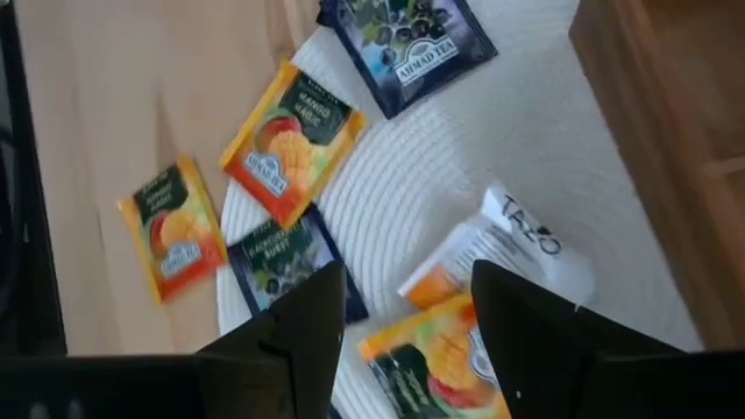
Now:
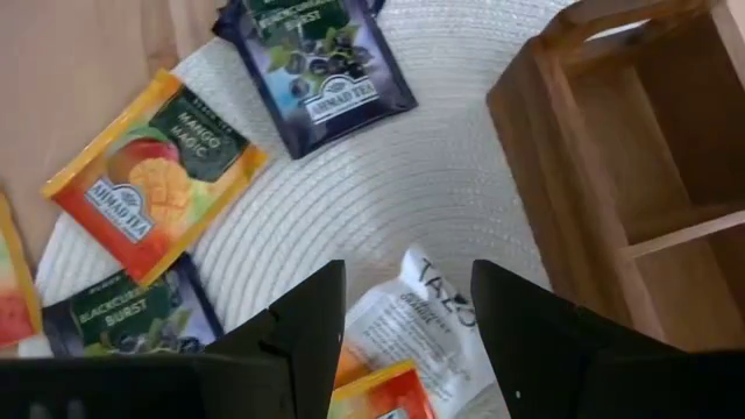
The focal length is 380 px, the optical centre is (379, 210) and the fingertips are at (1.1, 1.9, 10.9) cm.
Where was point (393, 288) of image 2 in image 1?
[478, 223]
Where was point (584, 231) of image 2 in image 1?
[666, 154]
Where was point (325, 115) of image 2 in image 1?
[411, 77]
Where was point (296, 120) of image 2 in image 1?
[387, 85]
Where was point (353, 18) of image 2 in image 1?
out of view
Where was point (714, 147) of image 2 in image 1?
out of view
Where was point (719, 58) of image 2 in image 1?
out of view
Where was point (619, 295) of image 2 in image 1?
[705, 213]
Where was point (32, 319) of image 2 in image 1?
[222, 254]
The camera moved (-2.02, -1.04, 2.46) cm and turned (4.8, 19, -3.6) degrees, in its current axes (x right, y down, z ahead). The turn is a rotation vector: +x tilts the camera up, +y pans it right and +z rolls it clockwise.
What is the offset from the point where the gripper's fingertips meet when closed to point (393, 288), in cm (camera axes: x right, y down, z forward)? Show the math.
Match in image 1: (478, 223)
Lens distortion: small
Without the rotation = (478, 223) rotated by (-4.8, -19, 3.6) degrees = (348, 257)
Disparity in x = 348 − 393 = -45 px
Pixels from centre = 348 − 379 = -31 px
Depth = (focal length × move right − pixels from centre × move ahead) ÷ disparity = (380 × (-2.02) − (-31) × 2.46) ÷ (-45) = (-767.6 − (-76.26)) ÷ (-45) = -691.34 ÷ (-45) = 15.4 cm
Right of the camera = (x − centre x) × depth ÷ focal length = (393 − 379) × 15.4 ÷ 380 = 0.6 cm
Down from the camera = (y − centre y) × depth ÷ focal length = (288 − 210) × 15.4 ÷ 380 = 3.2 cm
From the fingertips = (right, down, depth) − fingertips = (0.6, 3.2, 15.4) − (1.1, 1.9, 10.9) = (-0.5, 1.3, 4.5) cm
If I closed now, would that point be between the fingertips? no
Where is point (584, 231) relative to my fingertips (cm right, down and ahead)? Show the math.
Match in image 1: (666, 154)
Lens distortion: small
Without the rotation = (666, 154) rotated by (-4.8, -19, 3.6) degrees = (503, 204)
Disparity in x = 503 − 584 = -81 px
Pixels from centre = 503 − 379 = 124 px
Depth = (focal length × move right − pixels from centre × move ahead) ÷ disparity = (380 × (-2.02) − 124 × 2.46) ÷ (-81) = (-767.6 − 305.04) ÷ (-81) = -1072.64 ÷ (-81) = 13.2 cm
Right of the camera = (x − centre x) × depth ÷ focal length = (584 − 379) × 13.2 ÷ 380 = 7.1 cm
Down from the camera = (y − centre y) × depth ÷ focal length = (231 − 210) × 13.2 ÷ 380 = 0.7 cm
From the fingertips = (right, down, depth) − fingertips = (7.1, 0.7, 13.2) − (1.1, 1.9, 10.9) = (6.0, -1.2, 2.3) cm
If I closed now, would that point be between the fingertips? no
